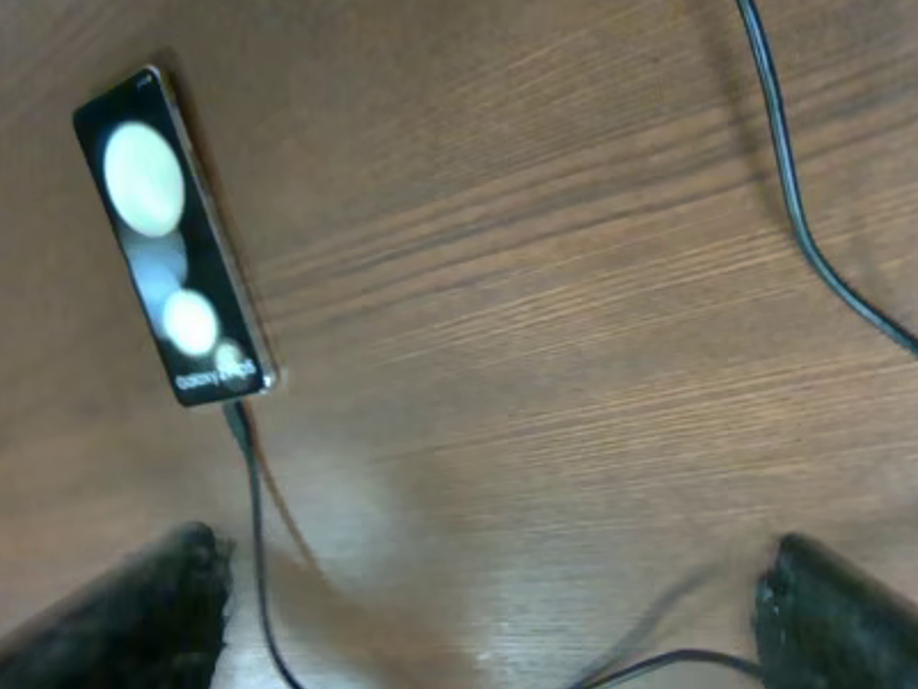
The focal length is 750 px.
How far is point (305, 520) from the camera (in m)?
0.386
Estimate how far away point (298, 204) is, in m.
0.339
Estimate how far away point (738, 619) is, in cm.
29.2
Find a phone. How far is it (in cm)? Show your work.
Location: (129, 122)
Edge pixels: (115, 87), (230, 399)
Apparent span = √((230 − 115)² + (399 − 87)²) = 333 px
Real span ≈ 16.4 cm
Depth = focal length × real span / apparent span = 750 × 16.4 / 333 = 36.9 cm
